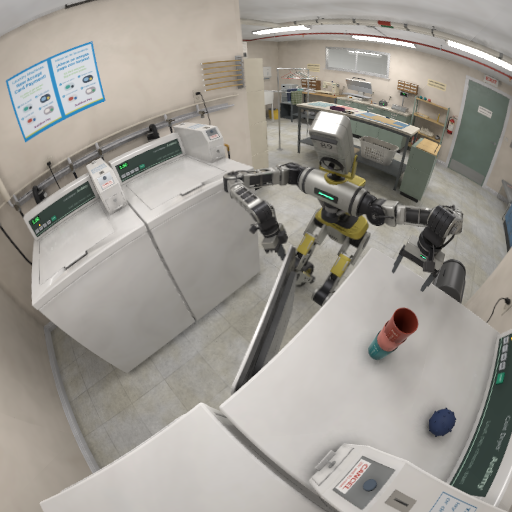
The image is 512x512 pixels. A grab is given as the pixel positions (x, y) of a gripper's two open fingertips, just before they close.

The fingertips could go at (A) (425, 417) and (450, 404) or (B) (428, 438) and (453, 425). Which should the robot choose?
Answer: B

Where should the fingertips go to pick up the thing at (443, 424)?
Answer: [[439, 405], [440, 440]]

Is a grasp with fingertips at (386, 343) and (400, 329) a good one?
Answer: Yes

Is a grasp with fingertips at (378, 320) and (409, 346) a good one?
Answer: Yes

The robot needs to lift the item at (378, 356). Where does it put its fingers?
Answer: [[380, 321], [403, 347]]

